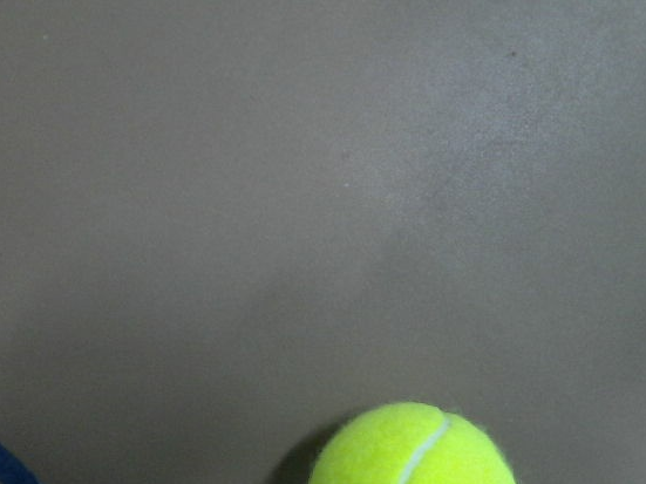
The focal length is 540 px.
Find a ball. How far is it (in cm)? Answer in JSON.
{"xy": [408, 474], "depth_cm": 14.1}
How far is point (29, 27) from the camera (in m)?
0.186
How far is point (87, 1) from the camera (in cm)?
18.8
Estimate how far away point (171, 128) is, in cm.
19.1
